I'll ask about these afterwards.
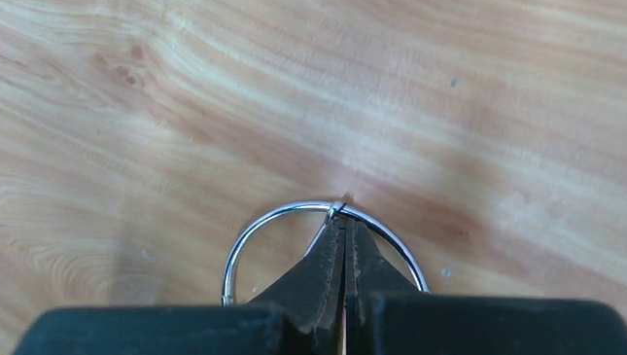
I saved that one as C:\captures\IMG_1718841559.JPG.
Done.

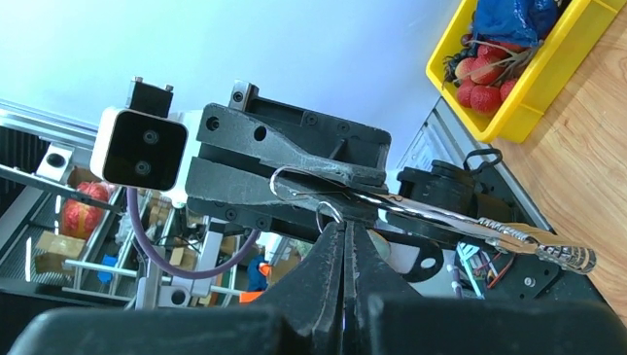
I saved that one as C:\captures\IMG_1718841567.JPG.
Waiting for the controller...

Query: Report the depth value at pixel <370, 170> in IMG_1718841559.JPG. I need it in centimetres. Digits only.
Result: 14.6
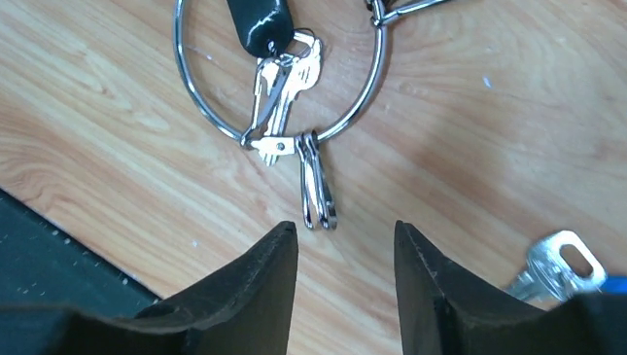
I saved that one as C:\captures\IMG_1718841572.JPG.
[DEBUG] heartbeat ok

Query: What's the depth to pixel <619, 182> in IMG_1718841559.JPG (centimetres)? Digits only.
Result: 12.0
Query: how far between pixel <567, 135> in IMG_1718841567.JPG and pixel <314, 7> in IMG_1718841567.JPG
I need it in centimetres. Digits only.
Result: 40.1
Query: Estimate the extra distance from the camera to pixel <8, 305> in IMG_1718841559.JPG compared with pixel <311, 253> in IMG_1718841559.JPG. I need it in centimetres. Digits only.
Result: 11.2
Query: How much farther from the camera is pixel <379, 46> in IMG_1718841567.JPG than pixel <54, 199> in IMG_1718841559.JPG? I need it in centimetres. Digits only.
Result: 47.6
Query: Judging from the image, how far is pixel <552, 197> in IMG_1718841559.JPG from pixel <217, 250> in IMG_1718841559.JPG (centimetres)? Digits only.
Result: 12.7
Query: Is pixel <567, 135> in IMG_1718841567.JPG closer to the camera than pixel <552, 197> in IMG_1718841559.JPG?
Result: no
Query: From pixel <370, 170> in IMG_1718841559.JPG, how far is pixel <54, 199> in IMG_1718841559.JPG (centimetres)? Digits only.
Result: 14.9
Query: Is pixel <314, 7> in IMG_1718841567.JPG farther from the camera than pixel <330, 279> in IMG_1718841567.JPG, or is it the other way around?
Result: pixel <314, 7> in IMG_1718841567.JPG
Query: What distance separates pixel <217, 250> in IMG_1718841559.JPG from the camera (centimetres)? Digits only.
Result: 17.4
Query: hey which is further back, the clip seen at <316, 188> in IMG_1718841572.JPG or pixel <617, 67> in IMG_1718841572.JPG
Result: clip seen at <316, 188> in IMG_1718841572.JPG
